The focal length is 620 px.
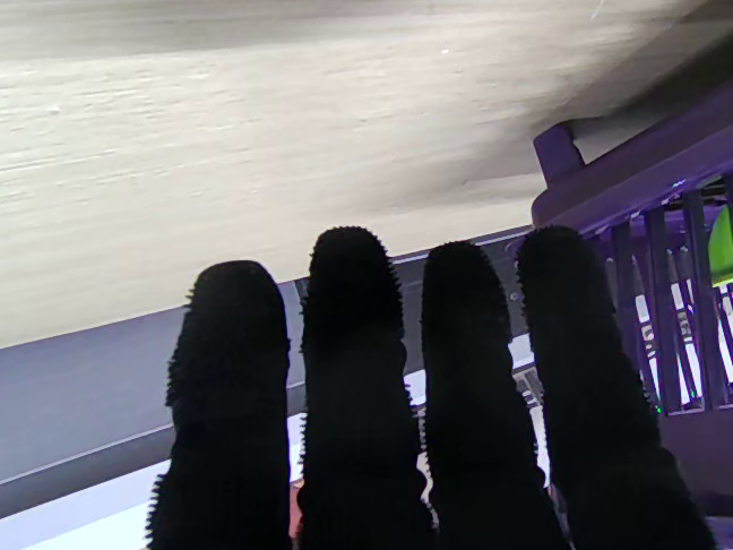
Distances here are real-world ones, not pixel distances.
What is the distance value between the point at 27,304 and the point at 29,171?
183mm

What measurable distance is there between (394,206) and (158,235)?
13.6 cm

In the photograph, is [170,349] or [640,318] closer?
[640,318]

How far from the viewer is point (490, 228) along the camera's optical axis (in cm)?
54.2

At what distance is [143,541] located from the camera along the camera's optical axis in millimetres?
510

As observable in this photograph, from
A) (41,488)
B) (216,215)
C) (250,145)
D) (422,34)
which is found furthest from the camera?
(41,488)

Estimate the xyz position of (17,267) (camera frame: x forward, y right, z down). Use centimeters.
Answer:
(31.9, -16.1, -0.3)

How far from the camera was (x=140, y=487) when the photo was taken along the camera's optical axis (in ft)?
1.709

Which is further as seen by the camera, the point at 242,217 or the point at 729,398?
the point at 242,217

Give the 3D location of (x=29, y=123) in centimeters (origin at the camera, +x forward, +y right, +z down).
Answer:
(20.0, -9.7, -4.4)

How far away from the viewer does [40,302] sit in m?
0.387

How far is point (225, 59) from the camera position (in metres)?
0.190

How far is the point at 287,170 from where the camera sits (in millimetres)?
288

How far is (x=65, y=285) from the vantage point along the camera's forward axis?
36.6cm

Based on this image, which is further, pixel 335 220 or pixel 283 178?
pixel 335 220

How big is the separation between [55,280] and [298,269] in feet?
0.556

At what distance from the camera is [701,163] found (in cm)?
22.0

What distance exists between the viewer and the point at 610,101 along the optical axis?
12.04 inches

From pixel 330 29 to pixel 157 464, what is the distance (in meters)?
0.434

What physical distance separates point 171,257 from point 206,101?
0.578ft

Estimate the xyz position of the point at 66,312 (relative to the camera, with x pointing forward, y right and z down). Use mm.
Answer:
(427, -187, 25)

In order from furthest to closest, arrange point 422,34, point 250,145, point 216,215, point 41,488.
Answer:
point 41,488, point 216,215, point 250,145, point 422,34

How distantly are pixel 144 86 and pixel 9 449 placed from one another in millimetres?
446
